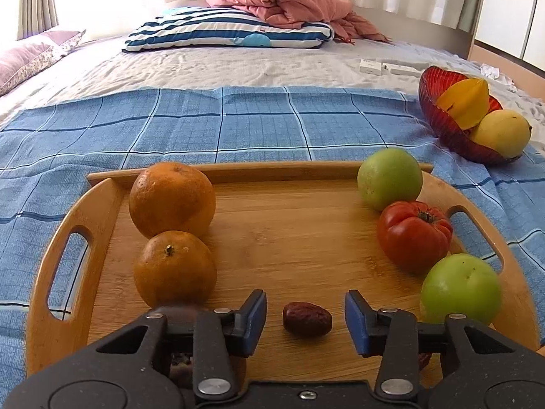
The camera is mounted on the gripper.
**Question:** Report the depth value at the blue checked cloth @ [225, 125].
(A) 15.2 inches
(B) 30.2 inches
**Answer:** (A) 15.2 inches

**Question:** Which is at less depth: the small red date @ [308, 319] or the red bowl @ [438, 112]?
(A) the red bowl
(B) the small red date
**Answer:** (B) the small red date

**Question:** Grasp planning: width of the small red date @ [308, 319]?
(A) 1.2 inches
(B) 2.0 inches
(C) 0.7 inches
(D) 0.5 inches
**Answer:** (A) 1.2 inches

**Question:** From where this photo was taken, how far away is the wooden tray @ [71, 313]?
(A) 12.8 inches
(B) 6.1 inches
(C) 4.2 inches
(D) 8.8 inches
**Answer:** (B) 6.1 inches

